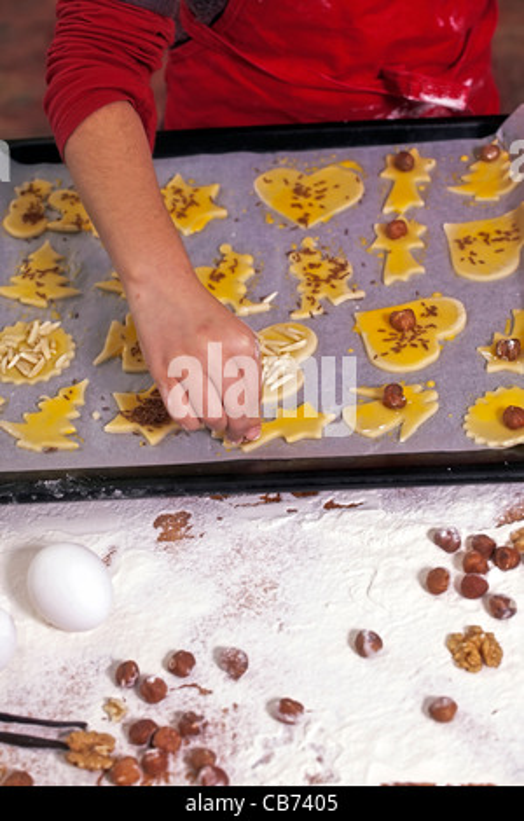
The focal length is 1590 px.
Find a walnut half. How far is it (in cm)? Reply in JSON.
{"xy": [474, 648], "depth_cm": 83.9}
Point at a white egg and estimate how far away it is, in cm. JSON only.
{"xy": [70, 587], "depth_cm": 85.0}
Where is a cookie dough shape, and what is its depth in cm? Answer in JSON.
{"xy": [414, 339], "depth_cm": 101.0}
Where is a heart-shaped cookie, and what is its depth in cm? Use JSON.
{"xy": [310, 193], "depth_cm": 110.6}
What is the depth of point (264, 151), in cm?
112.6
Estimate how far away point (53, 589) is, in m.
0.850
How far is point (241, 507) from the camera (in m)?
0.929
